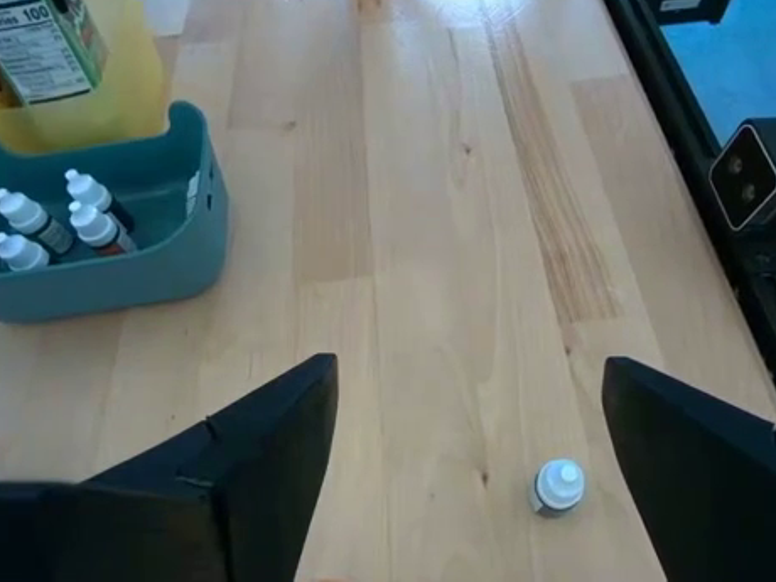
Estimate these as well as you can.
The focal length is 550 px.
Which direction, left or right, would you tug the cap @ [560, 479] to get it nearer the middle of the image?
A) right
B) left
B
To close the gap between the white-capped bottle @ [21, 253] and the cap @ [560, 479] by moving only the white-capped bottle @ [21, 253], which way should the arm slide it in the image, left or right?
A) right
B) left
A
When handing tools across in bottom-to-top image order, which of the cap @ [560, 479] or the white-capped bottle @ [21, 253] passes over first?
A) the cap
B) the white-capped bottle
A
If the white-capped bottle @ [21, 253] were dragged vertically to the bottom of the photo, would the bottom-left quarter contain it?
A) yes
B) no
A
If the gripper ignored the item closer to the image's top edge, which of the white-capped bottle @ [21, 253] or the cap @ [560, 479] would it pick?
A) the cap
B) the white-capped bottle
A
